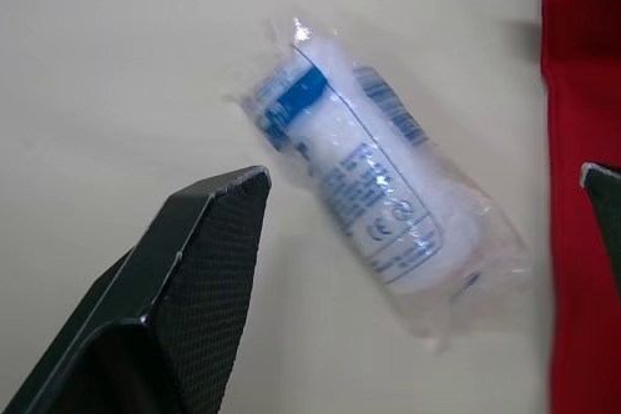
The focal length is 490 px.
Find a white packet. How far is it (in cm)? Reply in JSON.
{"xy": [440, 246], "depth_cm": 12.6}
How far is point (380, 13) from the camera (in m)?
0.16
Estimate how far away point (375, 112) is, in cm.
13.2
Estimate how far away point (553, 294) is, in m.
0.14
